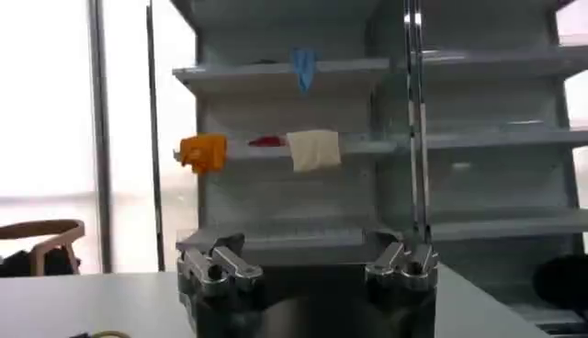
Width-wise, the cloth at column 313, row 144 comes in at 0.187 m.
